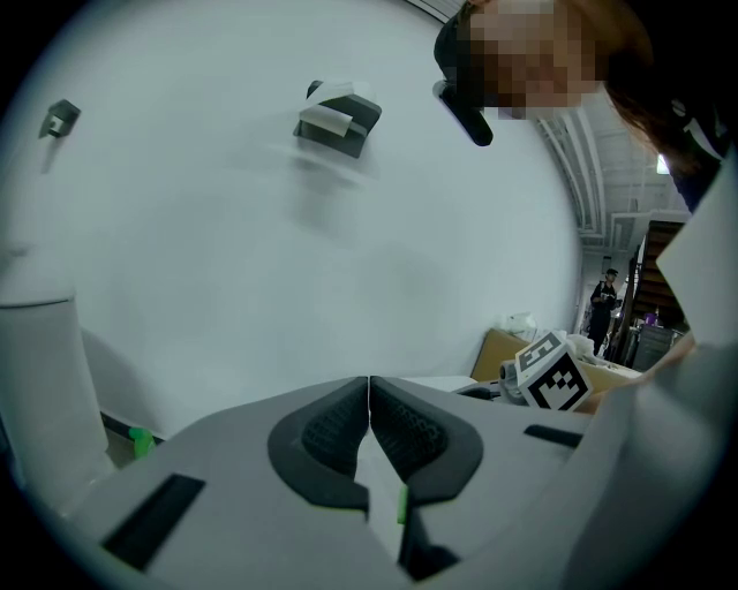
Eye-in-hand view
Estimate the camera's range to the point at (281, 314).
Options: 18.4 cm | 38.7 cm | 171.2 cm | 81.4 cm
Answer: 38.7 cm
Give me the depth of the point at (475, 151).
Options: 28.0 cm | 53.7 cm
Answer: 53.7 cm
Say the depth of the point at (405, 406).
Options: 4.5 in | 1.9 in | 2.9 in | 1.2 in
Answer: 2.9 in
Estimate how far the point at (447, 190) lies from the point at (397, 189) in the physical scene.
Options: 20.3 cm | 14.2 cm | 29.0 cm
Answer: 20.3 cm
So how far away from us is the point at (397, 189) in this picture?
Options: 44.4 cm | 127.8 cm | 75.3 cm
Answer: 44.4 cm
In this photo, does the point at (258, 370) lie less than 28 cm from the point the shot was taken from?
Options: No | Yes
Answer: No
